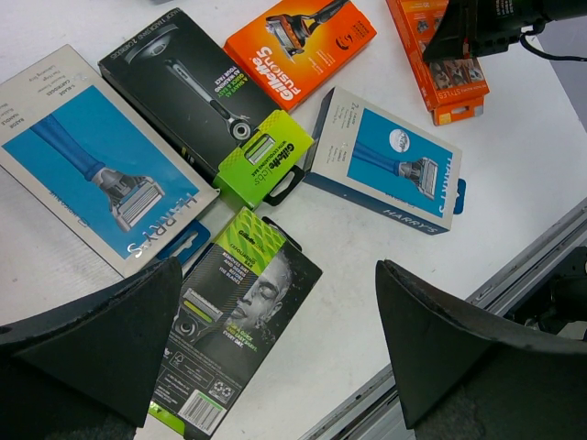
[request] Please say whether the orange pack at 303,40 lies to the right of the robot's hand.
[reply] Yes.
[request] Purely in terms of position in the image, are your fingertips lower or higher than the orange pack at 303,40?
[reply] Lower.
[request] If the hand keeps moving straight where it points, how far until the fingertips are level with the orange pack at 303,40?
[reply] Approx. 345 millimetres.
